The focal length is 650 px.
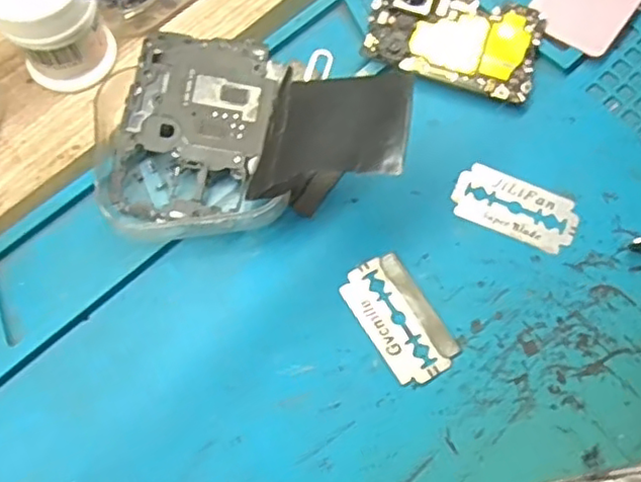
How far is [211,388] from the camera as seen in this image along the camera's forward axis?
0.658 ft

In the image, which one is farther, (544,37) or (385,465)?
(544,37)

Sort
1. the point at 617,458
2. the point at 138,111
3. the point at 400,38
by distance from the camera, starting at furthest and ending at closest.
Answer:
the point at 400,38, the point at 138,111, the point at 617,458

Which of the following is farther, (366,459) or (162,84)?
(162,84)

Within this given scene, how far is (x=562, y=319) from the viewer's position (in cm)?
21.0

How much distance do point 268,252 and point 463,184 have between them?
0.238 ft

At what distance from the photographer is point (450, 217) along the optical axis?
0.223 metres

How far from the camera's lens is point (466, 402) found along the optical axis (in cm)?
19.9

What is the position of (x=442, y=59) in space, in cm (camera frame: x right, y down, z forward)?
(4.5, -6.7, 24.0)

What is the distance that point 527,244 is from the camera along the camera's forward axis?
0.219 meters

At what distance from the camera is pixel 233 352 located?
205 mm

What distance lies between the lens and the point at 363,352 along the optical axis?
0.205 metres

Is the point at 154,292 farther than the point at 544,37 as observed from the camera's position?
No

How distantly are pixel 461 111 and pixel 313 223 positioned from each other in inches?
2.78

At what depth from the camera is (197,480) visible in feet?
0.624

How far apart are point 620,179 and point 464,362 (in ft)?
0.290

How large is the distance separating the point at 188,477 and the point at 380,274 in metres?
0.086

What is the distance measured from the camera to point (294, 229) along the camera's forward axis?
22.0 cm

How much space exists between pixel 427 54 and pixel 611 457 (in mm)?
150

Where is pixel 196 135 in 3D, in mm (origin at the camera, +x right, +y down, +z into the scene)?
(-42, -36, 218)

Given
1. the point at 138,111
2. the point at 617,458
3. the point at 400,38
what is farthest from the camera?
the point at 400,38

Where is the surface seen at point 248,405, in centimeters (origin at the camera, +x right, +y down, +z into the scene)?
(-2.2, 5.1, 19.9)
